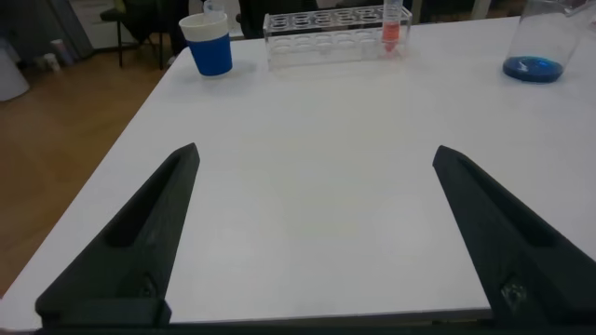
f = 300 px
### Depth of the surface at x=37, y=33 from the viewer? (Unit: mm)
2520 millimeters

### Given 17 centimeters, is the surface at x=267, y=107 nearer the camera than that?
No

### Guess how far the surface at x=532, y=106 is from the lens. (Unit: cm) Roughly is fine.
38 centimeters

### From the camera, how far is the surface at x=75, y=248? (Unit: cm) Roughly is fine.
27 centimeters

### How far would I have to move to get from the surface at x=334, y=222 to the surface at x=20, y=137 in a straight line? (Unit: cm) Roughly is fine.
230 centimeters

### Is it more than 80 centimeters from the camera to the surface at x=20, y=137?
Yes

